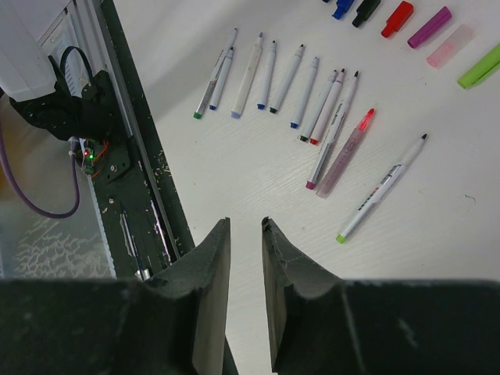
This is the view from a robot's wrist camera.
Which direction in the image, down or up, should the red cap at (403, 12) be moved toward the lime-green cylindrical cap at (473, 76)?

down

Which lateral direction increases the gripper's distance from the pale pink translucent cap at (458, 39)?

left

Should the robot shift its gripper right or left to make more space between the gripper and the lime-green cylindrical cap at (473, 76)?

left

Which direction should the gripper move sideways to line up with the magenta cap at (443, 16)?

right

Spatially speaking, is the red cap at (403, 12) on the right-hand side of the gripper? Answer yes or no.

yes

